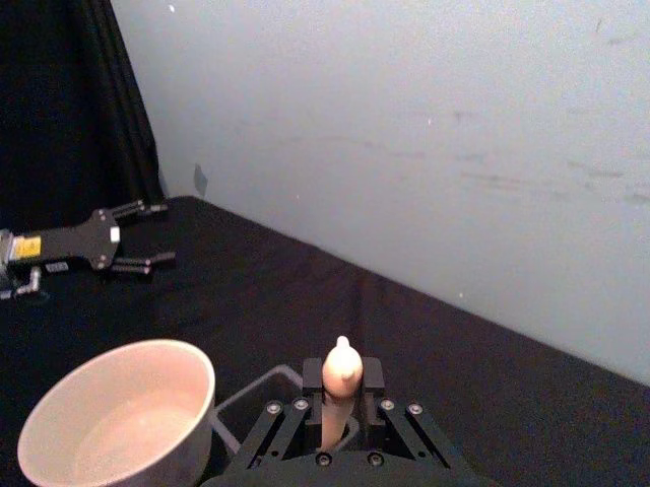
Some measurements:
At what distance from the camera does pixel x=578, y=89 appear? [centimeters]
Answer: approx. 31.2 centimeters
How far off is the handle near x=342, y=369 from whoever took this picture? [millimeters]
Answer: approx. 147 millimeters
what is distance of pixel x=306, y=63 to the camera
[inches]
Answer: approx. 20.3 inches
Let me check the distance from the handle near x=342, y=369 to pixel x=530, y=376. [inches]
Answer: approx. 11.6 inches
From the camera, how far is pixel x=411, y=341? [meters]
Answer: approx. 0.423 meters
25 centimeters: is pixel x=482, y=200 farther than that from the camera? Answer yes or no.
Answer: yes
